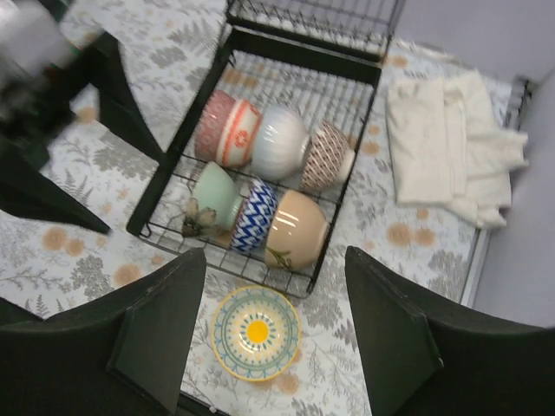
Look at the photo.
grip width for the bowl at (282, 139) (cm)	7.3
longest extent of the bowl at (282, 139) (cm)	10.6
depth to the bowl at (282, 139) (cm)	47.8
